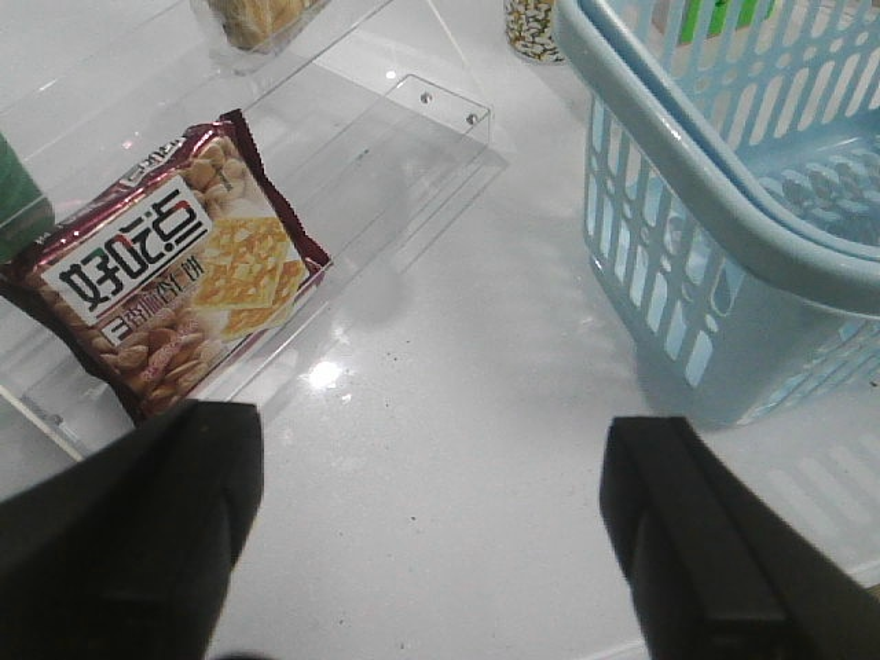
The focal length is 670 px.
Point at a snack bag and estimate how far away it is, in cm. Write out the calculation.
Location: (190, 257)
Opposite edges: (71, 347), (278, 192)
Span in pixels = √((278 − 71)² + (347 − 192)²) = 259 px
Actual span ≈ 13.7 cm
Depth = focal length × actual span / span in pixels = 670 × 13.7 / 259 = 35.4 cm
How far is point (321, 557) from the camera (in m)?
0.35
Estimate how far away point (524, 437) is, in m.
0.39
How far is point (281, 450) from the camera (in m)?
0.39
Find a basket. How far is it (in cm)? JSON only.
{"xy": [732, 209], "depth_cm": 23.1}
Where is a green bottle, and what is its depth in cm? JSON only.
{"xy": [25, 212], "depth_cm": 32.8}
